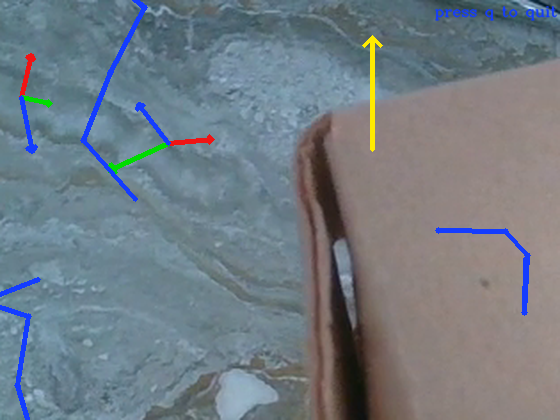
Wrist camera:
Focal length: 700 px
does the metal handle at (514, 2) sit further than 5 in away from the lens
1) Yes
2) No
1

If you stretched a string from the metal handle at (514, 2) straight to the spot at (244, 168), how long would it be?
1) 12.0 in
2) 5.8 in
2

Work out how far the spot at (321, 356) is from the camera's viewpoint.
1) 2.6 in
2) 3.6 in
1

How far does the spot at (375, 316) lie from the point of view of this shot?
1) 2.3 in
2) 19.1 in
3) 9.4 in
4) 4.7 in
1

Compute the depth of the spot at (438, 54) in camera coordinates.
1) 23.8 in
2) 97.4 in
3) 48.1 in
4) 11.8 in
4

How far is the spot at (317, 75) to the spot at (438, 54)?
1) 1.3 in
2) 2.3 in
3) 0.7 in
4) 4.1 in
2

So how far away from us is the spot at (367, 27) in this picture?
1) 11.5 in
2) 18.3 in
1

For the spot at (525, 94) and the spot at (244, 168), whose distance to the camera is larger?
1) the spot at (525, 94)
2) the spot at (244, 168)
2

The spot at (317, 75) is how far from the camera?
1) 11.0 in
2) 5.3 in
1

